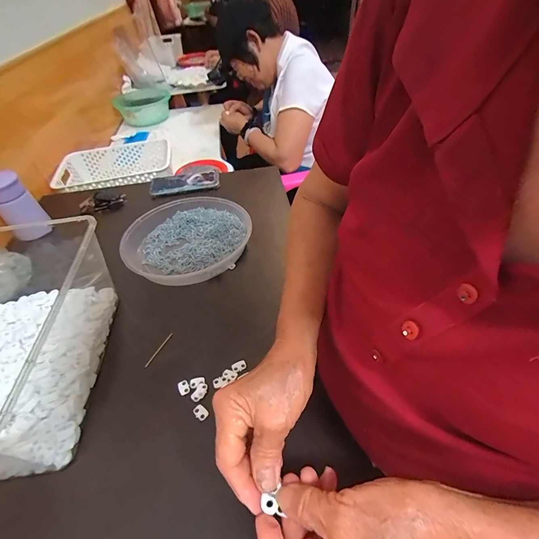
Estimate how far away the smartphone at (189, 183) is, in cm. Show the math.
Edges: (149, 187), (219, 176)
True span across the line of sight ≈ 17.3 cm
Span in the image = √((219 - 149)² + (187 - 176)²) = 71 px
Focal length ≈ 310 px
Depth = focal length · true span / span in the image = 310 · 17.3 / 71 = 75.5 cm
